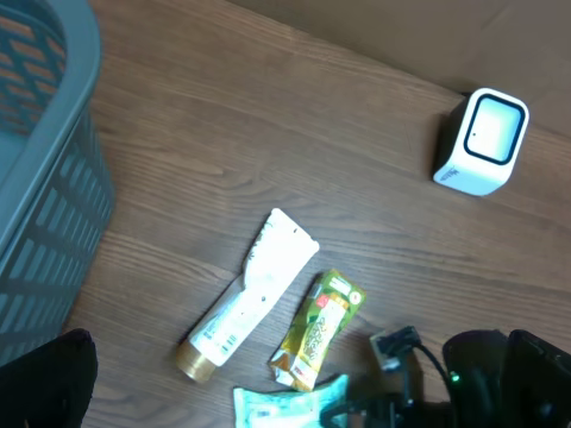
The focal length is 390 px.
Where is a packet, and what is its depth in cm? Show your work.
Position in the image: (333, 301)
Edges: (284, 384), (347, 279)
Apparent size = √((347 - 284)² + (384 - 279)²) = 122 px
Actual size ≈ 13.9 cm
Depth = focal length × actual size / apparent size = 390 × 13.9 / 122 = 44.4 cm
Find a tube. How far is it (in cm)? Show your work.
Position in the image: (283, 249)
Edges: (182, 370), (298, 226)
Apparent size = √((298 - 182)² + (370 - 226)²) = 185 px
Actual size ≈ 20.9 cm
Depth = focal length × actual size / apparent size = 390 × 20.9 / 185 = 44.1 cm
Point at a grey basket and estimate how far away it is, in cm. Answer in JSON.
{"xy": [11, 188], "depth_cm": 19.6}
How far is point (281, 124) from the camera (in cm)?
53.6
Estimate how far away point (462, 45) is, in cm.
53.0
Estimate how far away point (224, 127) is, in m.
0.518
